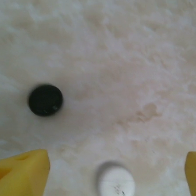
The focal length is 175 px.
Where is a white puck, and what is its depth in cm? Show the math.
Pixel: (115, 182)
Edge pixels: (96, 181), (134, 181)
Apparent size = 134 - 96 = 38 px
Physical size ≈ 5.3 cm
Distance from the camera = focal length · physical size / apparent size = 175 · 5.3 / 38 = 24.4 cm
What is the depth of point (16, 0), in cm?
32.8
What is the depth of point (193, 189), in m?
0.085
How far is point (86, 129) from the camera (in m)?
0.262
